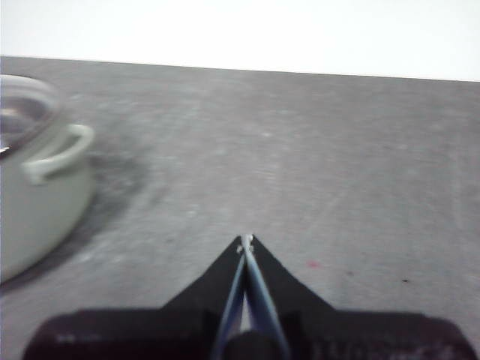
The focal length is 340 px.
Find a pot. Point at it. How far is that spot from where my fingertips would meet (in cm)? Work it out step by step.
Where the fingertips would meet: at (245, 244), depth ≈ 13.4 cm
Pot: at (37, 203), depth ≈ 31.3 cm
Ahead = object depth - fingertip depth = 31.3 - 13.4 = 17.9 cm
Right of the fingertips ≈ -19.2 cm
Down from the fingertips ≈ -0.3 cm
Distance = √(ahead² + right² + down²) = √(17.9² + (-19.2)² + (-0.3)²) = 26.3 cm
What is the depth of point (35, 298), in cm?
32.5
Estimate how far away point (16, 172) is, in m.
0.289
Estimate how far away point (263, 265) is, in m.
0.102
